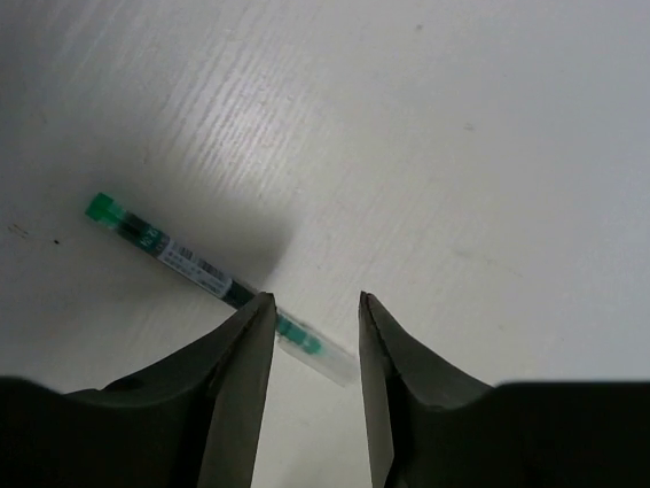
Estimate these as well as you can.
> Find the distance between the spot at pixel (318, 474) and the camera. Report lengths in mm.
238
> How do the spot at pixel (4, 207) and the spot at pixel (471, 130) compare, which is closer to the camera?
spot at pixel (4, 207)
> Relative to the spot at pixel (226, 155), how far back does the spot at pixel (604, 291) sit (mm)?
115
